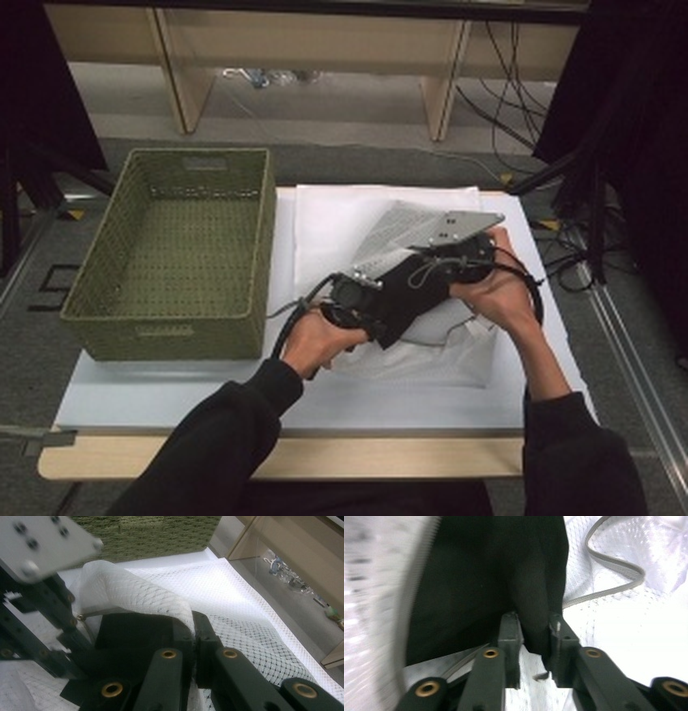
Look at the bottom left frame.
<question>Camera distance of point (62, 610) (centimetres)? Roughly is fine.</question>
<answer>12 cm</answer>
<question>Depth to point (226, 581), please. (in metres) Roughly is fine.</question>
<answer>0.40 m</answer>
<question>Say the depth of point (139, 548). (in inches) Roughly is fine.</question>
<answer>13 in</answer>
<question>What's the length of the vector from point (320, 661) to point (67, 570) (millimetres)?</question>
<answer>1850 mm</answer>
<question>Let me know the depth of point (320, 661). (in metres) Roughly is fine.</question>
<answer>1.42 m</answer>
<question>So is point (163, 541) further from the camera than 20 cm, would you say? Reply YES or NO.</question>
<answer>YES</answer>
